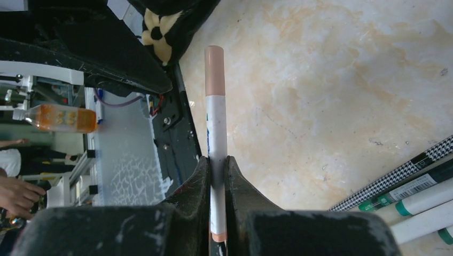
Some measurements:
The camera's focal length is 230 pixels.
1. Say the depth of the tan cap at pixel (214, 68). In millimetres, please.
Somewhere near 140 millimetres.
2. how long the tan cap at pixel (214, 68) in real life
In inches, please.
I'd guess 1.2 inches.
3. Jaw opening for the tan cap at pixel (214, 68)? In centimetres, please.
Something like 1.1 centimetres.
